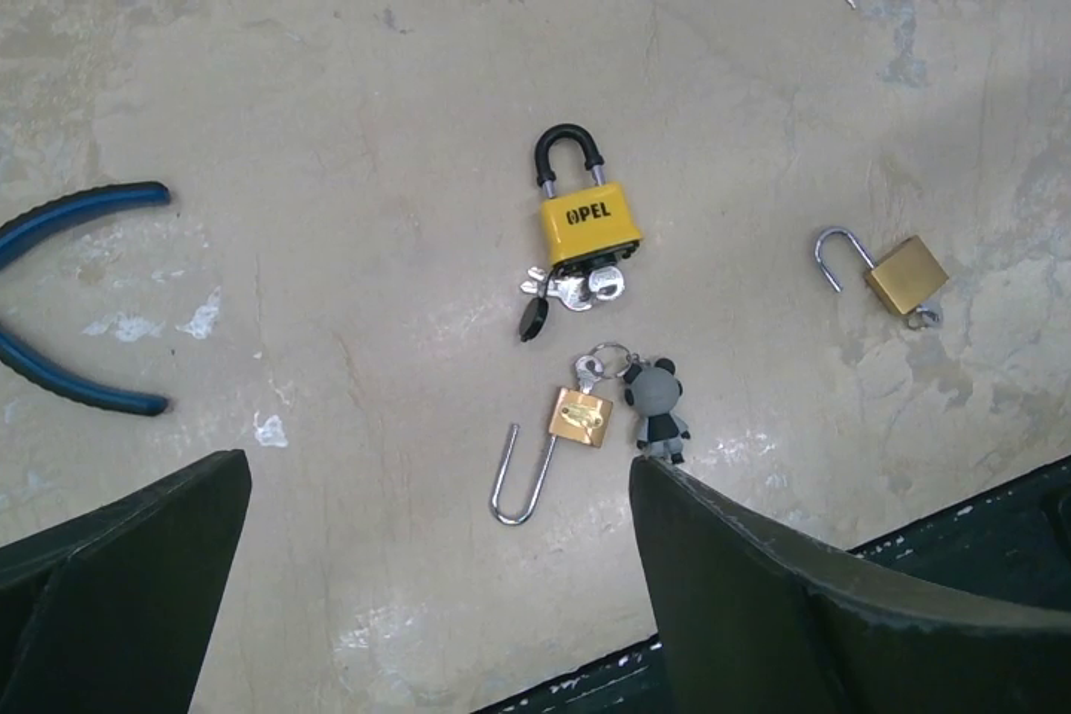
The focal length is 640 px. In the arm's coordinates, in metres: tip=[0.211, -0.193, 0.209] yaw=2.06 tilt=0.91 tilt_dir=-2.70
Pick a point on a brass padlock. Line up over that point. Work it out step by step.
Brass padlock: at (905, 278)
Going straight down, the gripper lands at: (428, 433)
Offset right in the image ~ 0.267 m
Offset up in the image ~ 0.088 m
Image right, in the arm's axes = (cos(yaw), sin(yaw)) = (cos(2.06), sin(2.06)) = (-0.470, 0.883)
Image up, in the arm's axes = (-sin(yaw), cos(yaw)) = (-0.883, -0.470)
Move = offset right * image right + offset up * image up = 0.267 * (-0.470, 0.883) + 0.088 * (-0.883, -0.470) = (-0.203, 0.194) m
New position = tip + move = (0.211, -0.193) + (-0.203, 0.194) = (0.008, 0.001) m
Length of the move = sqrt((-0.203)**2 + 0.194**2) = 0.281 m
Lined up before moving (within 0.02 m)? 0.281 >= 0.02, so no
